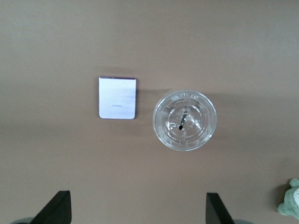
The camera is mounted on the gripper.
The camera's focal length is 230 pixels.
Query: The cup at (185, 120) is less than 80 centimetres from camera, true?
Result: yes
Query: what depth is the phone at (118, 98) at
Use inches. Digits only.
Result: 19.1
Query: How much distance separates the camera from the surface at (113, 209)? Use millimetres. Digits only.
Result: 552
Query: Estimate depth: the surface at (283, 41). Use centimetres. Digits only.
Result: 46.7
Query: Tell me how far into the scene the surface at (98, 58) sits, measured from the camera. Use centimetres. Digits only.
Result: 47.2
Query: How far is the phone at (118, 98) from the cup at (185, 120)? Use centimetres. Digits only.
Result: 18.0
